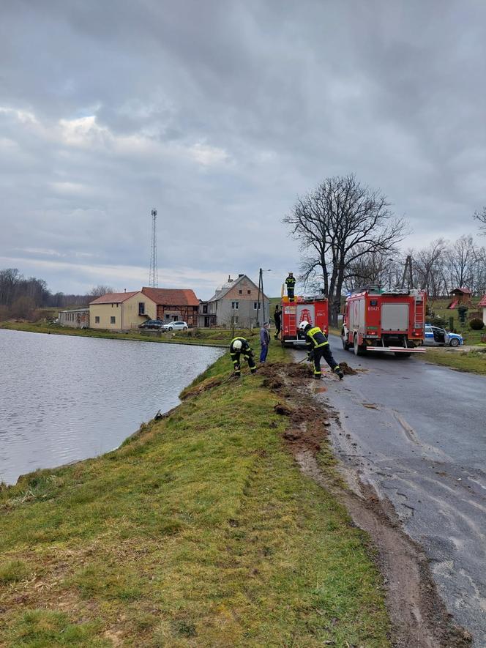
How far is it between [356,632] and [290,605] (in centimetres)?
46

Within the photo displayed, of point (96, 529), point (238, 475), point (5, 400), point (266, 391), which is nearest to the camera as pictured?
point (96, 529)

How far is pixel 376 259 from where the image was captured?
226ft

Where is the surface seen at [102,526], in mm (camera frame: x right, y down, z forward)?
(-1386, 1987, 4645)

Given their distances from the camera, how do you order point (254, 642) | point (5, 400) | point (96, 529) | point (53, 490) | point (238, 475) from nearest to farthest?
point (254, 642) → point (96, 529) → point (238, 475) → point (53, 490) → point (5, 400)

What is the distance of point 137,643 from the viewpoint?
2781 mm

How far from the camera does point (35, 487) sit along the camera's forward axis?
25.0ft

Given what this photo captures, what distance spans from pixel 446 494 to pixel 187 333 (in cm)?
5331

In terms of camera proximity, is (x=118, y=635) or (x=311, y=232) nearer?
(x=118, y=635)

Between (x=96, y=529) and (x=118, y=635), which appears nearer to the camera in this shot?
(x=118, y=635)

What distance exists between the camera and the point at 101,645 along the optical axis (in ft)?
9.14

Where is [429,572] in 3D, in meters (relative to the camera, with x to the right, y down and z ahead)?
(1.42, 1.89, 3.59)

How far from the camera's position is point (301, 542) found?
4.02 meters

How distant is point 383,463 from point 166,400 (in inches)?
529

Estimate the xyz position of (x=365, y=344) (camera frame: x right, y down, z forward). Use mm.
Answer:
(4900, 819, 18875)

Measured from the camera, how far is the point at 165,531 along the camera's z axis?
430cm

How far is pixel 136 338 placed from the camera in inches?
2319

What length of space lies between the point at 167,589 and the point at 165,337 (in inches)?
2227

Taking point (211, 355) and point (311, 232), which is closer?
point (211, 355)

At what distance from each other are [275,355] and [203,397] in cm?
640

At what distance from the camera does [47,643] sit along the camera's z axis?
2.82 metres

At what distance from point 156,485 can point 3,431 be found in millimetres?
9589

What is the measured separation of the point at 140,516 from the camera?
4.73 metres
